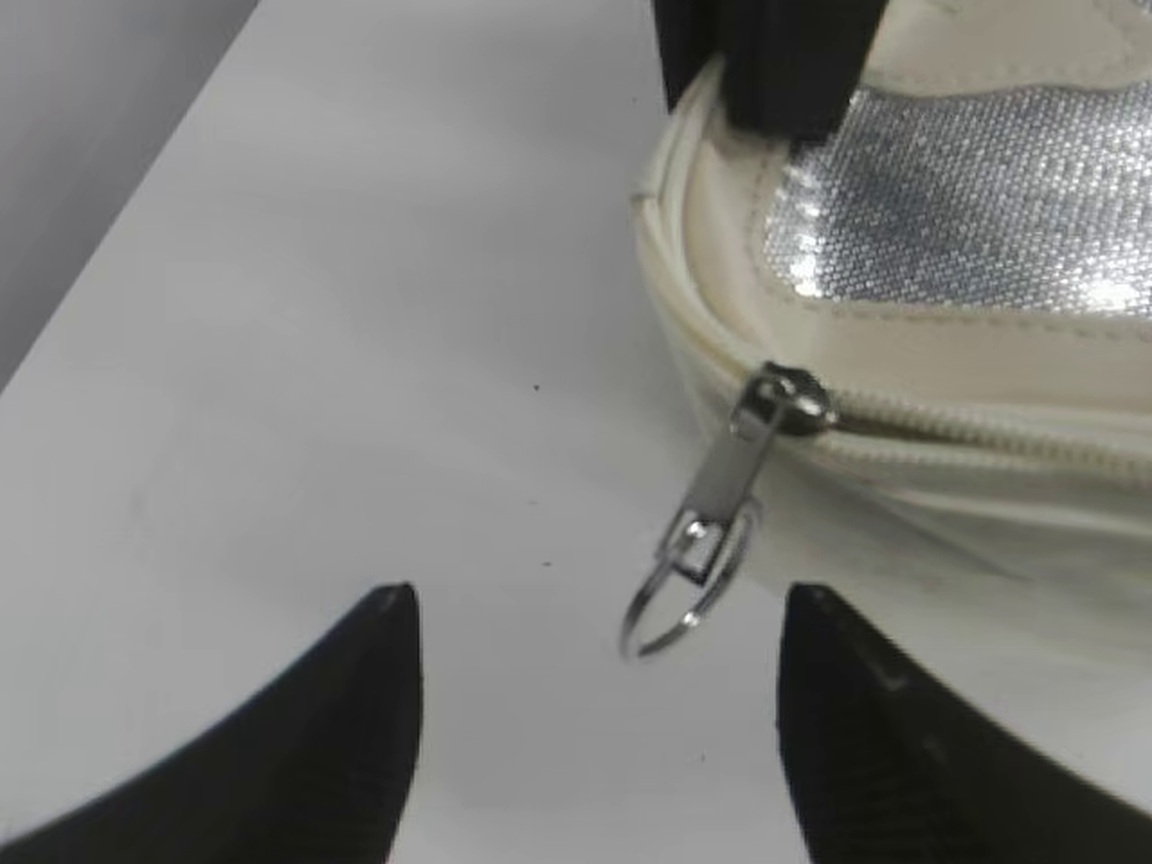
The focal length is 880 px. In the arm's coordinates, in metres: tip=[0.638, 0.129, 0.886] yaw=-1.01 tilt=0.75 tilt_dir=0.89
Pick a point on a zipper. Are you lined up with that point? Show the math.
Zipper: pixel (972, 423)
Spot straight below the gripper: (719, 686)
Error right in the image ≈ 0.049 m
Error up in the image ≈ 0.026 m
Image right, in the arm's axes = (cos(yaw), sin(yaw)) = (cos(-1.01), sin(-1.01)) = (0.532, -0.847)
Image up, in the arm's axes = (-sin(yaw), cos(yaw)) = (0.847, 0.532)
Move = error right × image right + error up × image up = 0.049 × (0.532, -0.847) + 0.026 × (0.847, 0.532) = (0.048, -0.028) m
New position = tip + move = (0.638, 0.129) + (0.048, -0.028) = (0.686, 0.101) m
Distance to move = √(0.048² + (-0.028)²) = 0.056 m
Lined up (within 0.02 m)? 0.056 ≥ 0.02, so no
